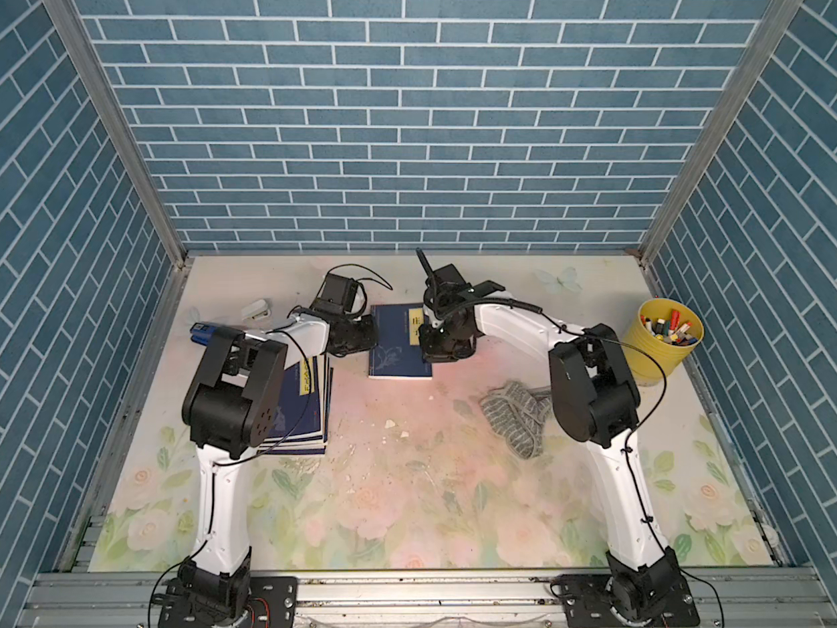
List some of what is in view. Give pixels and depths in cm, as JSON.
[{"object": "pens in cup", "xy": [670, 331], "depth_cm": 95.9}, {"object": "aluminium base rail", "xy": [95, 608], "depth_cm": 76.4}]
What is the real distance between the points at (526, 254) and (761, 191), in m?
0.52
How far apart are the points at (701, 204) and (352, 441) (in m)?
0.89
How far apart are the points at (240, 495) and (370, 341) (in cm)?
39.6
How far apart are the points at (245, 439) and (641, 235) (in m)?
1.09
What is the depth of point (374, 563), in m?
0.79
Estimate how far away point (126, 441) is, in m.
0.94
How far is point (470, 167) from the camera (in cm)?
107.8
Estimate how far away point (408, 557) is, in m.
0.80
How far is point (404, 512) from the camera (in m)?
0.84
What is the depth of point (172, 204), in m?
1.15
